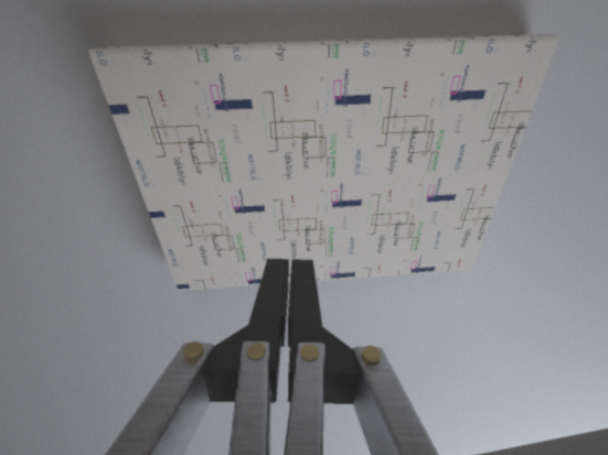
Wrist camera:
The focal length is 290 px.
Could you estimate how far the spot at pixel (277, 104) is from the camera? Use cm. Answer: 13.7 centimeters
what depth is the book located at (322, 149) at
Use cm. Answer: 15.0 centimeters
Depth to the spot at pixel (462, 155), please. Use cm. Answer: 15.7 centimeters
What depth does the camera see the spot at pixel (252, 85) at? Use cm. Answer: 13.2 centimeters
